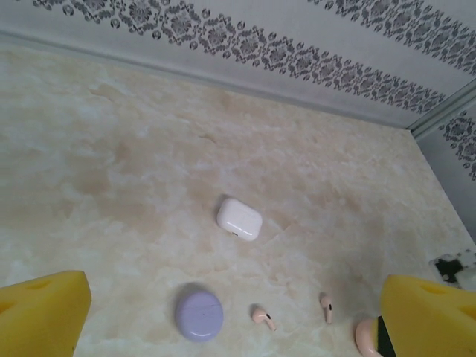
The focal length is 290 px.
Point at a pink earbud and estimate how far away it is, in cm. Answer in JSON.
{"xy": [262, 317], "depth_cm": 33.2}
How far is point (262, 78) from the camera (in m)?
0.56
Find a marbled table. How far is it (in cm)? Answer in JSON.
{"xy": [112, 187], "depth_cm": 34.1}
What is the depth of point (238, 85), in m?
0.56
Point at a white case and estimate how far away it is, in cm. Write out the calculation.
Pixel: (239, 219)
Opposite edges: (219, 208), (260, 229)
Apparent span = √((260 - 219)² + (229 - 208)²) = 46 px
Actual span ≈ 6.0 cm
Distance = focal length · actual span / apparent span = 290 · 6.0 / 46 = 37.8 cm
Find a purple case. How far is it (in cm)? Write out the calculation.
Pixel: (198, 314)
Opposite edges: (174, 314), (223, 314)
Apparent span = 223 - 174 = 49 px
Actual span ≈ 5.1 cm
Distance = focal length · actual span / apparent span = 290 · 5.1 / 49 = 30.2 cm
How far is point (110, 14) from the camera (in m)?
0.41
